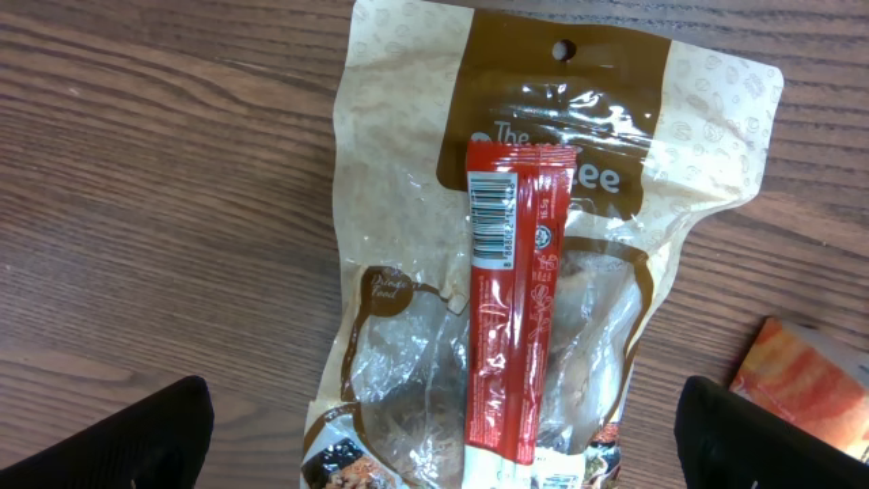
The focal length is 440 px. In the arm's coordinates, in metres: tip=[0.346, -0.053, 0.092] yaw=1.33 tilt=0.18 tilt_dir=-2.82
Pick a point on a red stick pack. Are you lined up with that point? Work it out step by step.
Red stick pack: at (509, 313)
Spot straight below the gripper: (452, 279)
Gap right in the picture ≈ 0.020 m
Gap up in the picture ≈ -0.007 m
Picture right, in the arm's axes = (cos(yaw), sin(yaw)) = (cos(1.33), sin(1.33)) = (0.238, 0.971)
Picture up, in the arm's axes = (-sin(yaw), cos(yaw)) = (-0.971, 0.238)
Move = gap right × picture right + gap up × picture up = 0.020 × (0.238, 0.971) + (-0.007) × (-0.971, 0.238) = (0.012, 0.018) m
Target = tip + move = (0.346, -0.053) + (0.012, 0.018) = (0.358, -0.035) m
Length of the move = √(0.012² + 0.018²) = 0.022 m
Lined up (within 0.02 m)? 0.022 ≥ 0.02, so no
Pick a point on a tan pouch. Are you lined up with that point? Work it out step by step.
Tan pouch: at (409, 163)
Spot straight below the gripper: (452, 279)
Gap right in the picture ≈ -0.016 m
Gap up in the picture ≈ 0.041 m
Picture right, in the arm's axes = (cos(yaw), sin(yaw)) = (cos(1.33), sin(1.33)) = (0.238, 0.971)
Picture up, in the arm's axes = (-sin(yaw), cos(yaw)) = (-0.971, 0.238)
Move = gap right × picture right + gap up × picture up = -0.016 × (0.238, 0.971) + 0.041 × (-0.971, 0.238) = (-0.044, -0.006) m
Target = tip + move = (0.346, -0.053) + (-0.044, -0.006) = (0.302, -0.059) m
Length of the move = √((-0.044)² + (-0.006)²) = 0.044 m
Lined up (within 0.02 m)? 0.044 ≥ 0.02, so no
